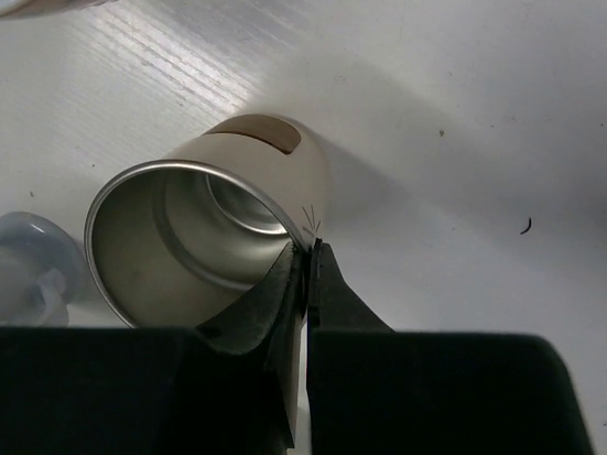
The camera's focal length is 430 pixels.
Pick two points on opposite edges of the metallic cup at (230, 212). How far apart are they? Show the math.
Actual size ≈ 10.3 cm
Edge pixels: (95, 281), (326, 165)
Size in the image = √((326 - 95)² + (281 - 165)²) = 258 px
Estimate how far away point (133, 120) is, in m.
0.210
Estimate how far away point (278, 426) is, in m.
0.071
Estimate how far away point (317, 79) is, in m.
0.188
